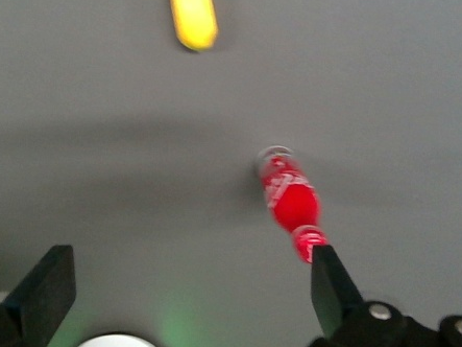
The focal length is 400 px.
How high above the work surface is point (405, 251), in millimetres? 0
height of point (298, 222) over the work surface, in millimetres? 150
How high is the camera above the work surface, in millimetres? 471
